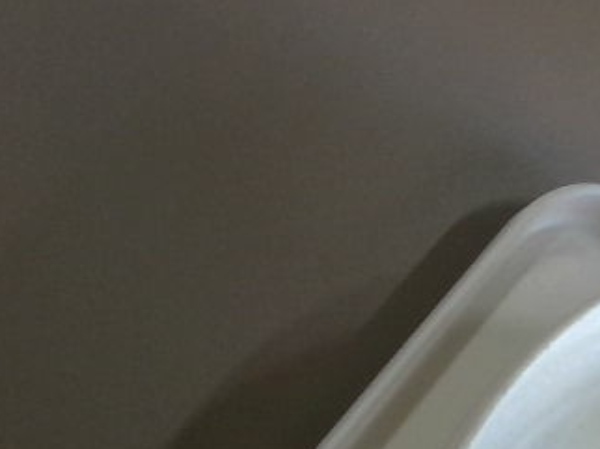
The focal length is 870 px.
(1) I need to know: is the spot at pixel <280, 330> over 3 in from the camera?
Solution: yes
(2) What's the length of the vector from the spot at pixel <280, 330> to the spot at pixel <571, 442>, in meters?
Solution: approximately 0.07 m
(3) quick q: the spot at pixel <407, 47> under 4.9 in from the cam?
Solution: no
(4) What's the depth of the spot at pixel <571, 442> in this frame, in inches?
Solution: approximately 8 in
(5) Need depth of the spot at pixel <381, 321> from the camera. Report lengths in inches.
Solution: approximately 8 in
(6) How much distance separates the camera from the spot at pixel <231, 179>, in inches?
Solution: approximately 8 in
